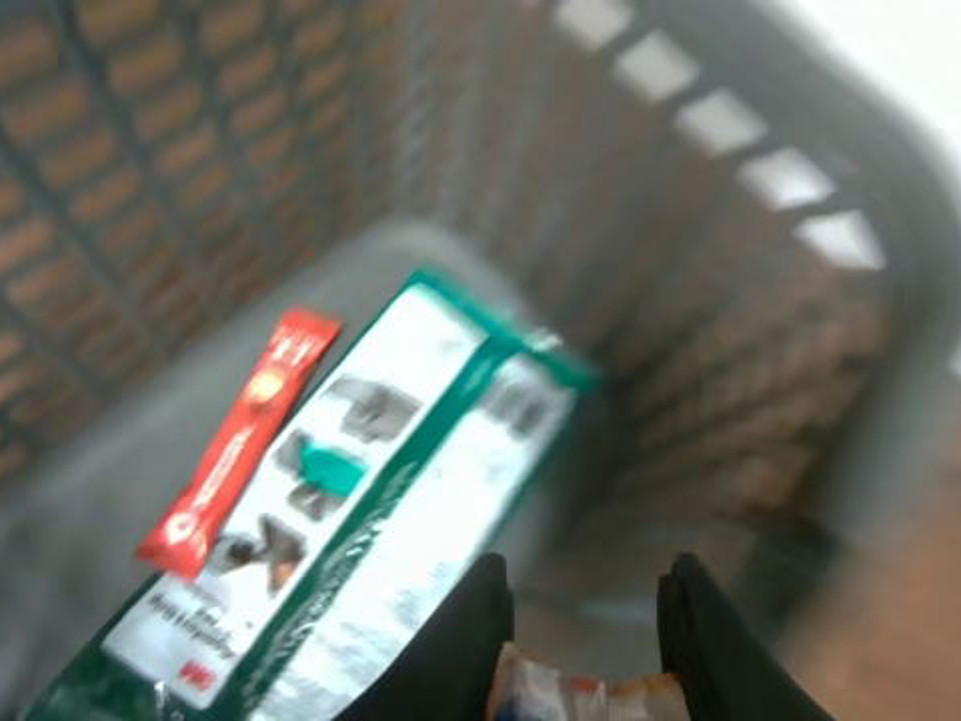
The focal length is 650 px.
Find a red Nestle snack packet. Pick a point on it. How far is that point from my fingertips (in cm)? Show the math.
Where the fingertips would meet: pixel (568, 592), depth ~ 9.5 cm
Red Nestle snack packet: pixel (173, 549), depth ~ 33.3 cm
Ahead = object depth - fingertip depth = 33.3 - 9.5 = 23.8 cm
Right of the fingertips ~ -20.7 cm
Down from the fingertips ~ 6.3 cm
Distance = sqrt(ahead**2 + right**2 + down**2) = sqrt(23.8**2 + (-20.7)**2 + 6.3**2) = 32.2 cm
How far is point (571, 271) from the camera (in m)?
0.385
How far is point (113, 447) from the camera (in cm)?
34.9
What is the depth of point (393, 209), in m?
0.427
